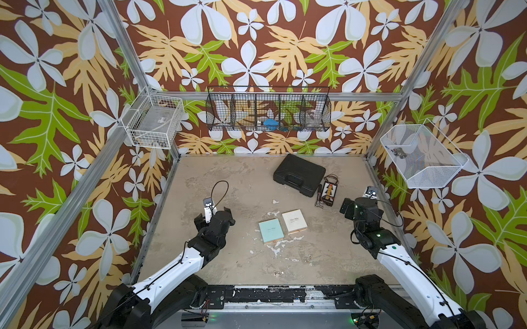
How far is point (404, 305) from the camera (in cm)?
54.2
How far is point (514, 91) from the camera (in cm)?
53.3
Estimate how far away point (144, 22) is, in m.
0.739
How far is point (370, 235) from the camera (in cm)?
58.6
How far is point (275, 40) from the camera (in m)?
0.784
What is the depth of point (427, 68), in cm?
83.6
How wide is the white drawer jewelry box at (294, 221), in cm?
10.3
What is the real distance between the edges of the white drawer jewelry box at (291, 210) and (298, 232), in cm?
10.3
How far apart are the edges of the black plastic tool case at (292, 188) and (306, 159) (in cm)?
20.3
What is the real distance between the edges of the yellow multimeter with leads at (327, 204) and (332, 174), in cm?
19.9
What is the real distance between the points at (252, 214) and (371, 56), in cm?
86.3
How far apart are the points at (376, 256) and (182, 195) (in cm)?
90.6
